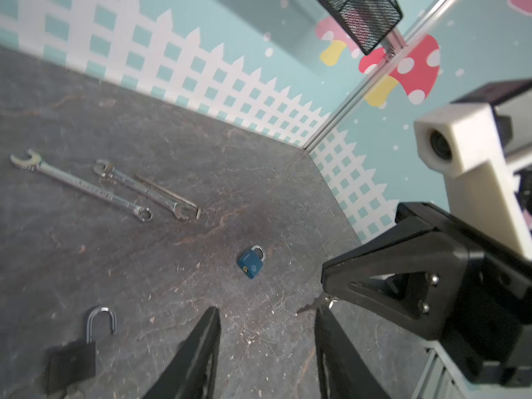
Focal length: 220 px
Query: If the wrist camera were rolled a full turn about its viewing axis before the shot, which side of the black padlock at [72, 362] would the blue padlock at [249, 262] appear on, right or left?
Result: Right
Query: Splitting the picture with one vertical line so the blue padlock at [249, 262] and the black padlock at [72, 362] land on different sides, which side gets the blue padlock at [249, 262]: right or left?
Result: Right
